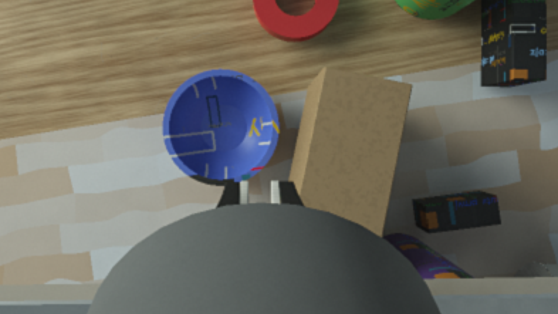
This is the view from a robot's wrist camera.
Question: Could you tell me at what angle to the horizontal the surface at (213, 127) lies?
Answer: approximately 0 deg

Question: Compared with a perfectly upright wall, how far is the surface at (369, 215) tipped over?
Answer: approximately 90 deg

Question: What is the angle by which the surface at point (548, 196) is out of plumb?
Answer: approximately 90 deg

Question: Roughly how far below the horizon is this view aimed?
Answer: approximately 87 deg

